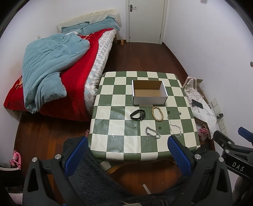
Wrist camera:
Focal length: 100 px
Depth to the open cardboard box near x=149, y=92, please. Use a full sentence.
The range from the camera to the open cardboard box near x=149, y=92 is 56.1 centimeters.
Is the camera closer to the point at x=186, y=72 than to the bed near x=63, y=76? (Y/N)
N
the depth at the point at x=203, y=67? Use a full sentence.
The point at x=203, y=67 has a depth from the camera of 84.7 centimeters.
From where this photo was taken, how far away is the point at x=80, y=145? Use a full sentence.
The point at x=80, y=145 sits 8.7 centimeters from the camera.
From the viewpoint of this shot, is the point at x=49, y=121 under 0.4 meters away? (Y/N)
N
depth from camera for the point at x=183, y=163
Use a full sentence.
The point at x=183, y=163 appears at a camera distance of 6.7 centimeters.
